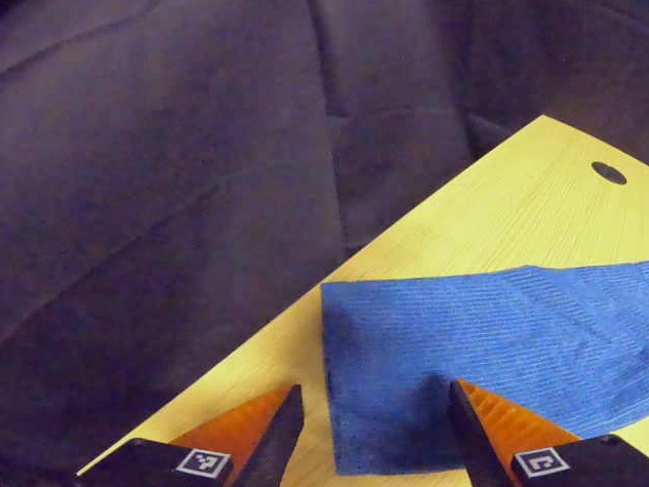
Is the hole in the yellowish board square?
No, the hole in the board is round or oval.
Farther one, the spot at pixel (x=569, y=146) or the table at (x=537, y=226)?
Farther: the spot at pixel (x=569, y=146)
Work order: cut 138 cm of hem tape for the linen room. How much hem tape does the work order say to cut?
138 cm
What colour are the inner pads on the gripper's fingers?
Orange
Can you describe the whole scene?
A piece of blue ribbed cloth lies on a yellowish wooden surface that has a dark hole near one corner. Dark, creased fabric fills the area beyond the board. Two gripper fingers with orange pads and black-and-white square markers reach in from the bottom.
